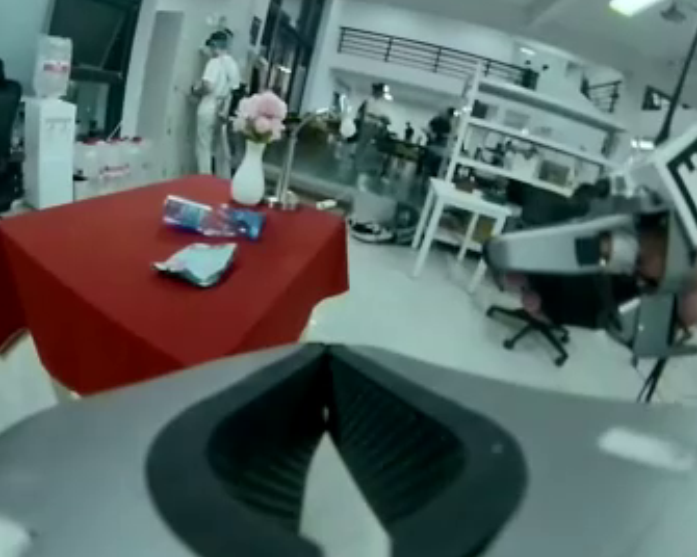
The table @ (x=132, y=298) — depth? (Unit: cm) 43.9 cm
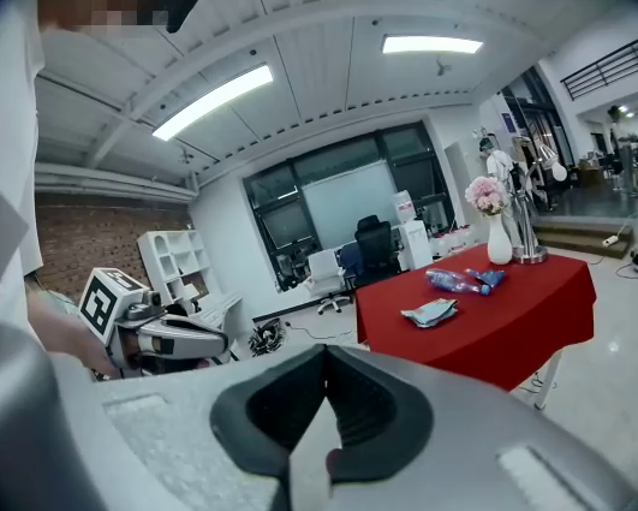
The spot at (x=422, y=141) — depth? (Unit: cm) 290.7 cm
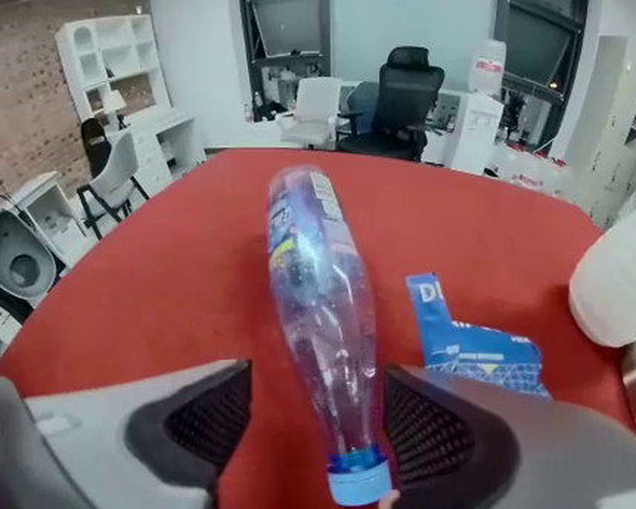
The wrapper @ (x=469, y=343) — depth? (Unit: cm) 11.8 cm
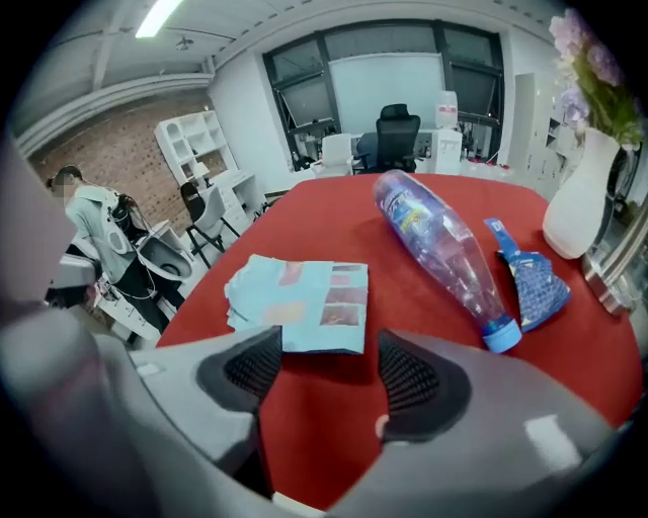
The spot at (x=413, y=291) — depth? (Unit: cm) 14.0 cm
